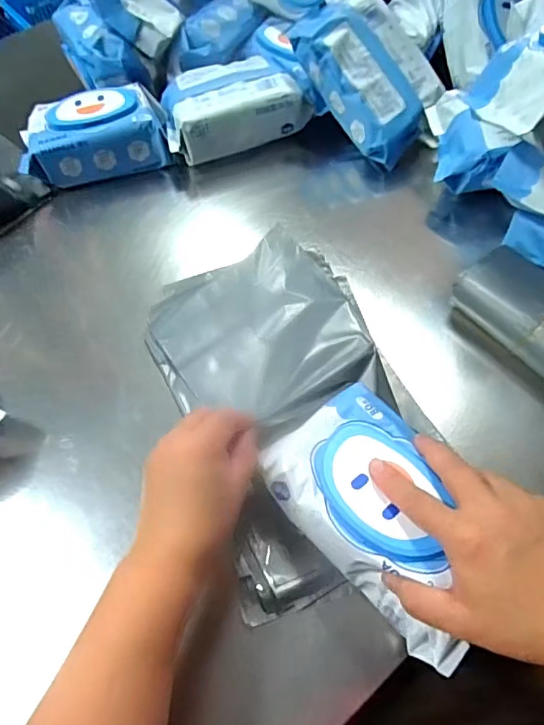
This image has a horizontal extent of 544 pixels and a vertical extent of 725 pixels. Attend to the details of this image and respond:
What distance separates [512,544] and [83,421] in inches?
14.94

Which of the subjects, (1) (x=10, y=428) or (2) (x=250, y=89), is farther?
(2) (x=250, y=89)

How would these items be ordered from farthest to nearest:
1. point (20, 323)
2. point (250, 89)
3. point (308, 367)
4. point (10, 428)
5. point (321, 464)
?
point (250, 89), point (20, 323), point (10, 428), point (308, 367), point (321, 464)

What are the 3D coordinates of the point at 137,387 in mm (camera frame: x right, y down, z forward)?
(-133, 25, 508)

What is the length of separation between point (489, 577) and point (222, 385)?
28.3cm

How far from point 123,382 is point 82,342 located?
7.5 cm

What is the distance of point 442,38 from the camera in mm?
650

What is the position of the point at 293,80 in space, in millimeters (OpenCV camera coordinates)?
(27, -348, 637)

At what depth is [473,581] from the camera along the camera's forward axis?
291mm

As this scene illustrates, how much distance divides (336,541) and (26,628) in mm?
264

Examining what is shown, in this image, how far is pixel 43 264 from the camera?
0.621 metres

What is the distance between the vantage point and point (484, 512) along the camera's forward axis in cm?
30.2

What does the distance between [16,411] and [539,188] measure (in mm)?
527

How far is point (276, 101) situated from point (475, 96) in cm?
26.2

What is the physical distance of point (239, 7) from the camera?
69.9cm

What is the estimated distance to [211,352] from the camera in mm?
513

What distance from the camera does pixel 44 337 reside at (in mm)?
557

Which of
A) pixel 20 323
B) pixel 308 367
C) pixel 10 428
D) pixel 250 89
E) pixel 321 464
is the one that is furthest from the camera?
pixel 250 89

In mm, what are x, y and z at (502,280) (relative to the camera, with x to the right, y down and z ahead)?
(212, -76, 474)

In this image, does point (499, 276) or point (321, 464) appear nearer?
point (321, 464)

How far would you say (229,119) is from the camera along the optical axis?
0.629 meters

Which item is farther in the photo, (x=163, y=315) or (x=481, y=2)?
(x=481, y=2)

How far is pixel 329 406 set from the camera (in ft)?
1.343
